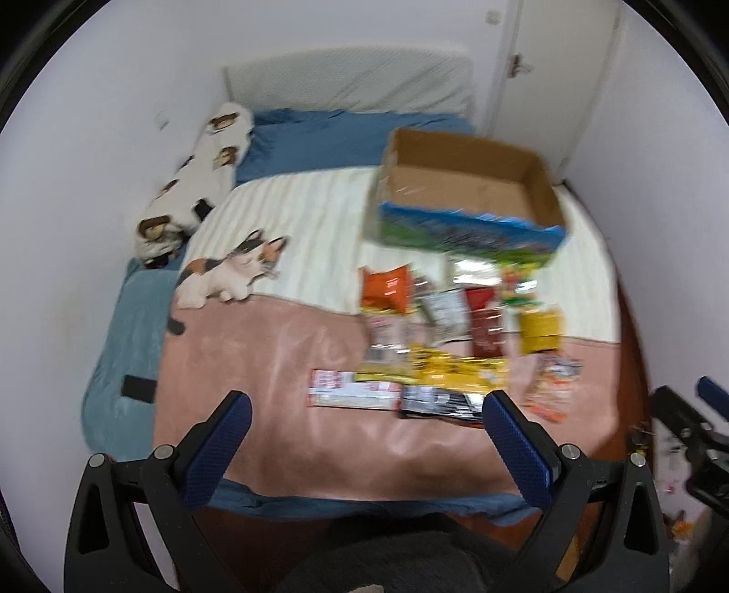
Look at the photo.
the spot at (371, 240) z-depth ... 48.8 centimeters.
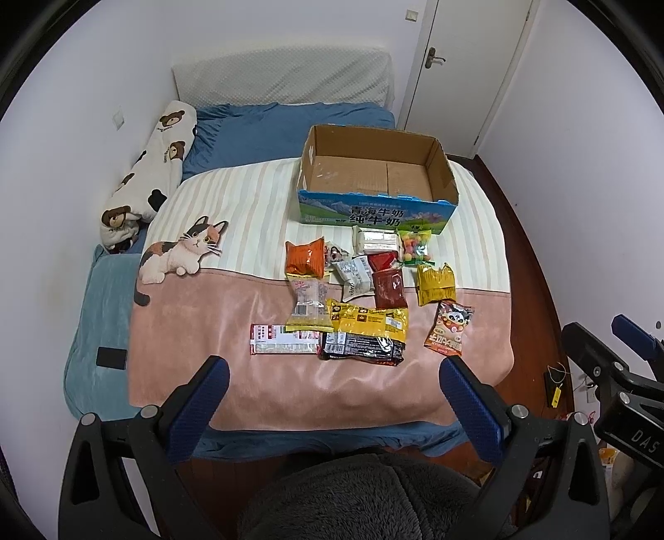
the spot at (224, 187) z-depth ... 56.6 centimeters.
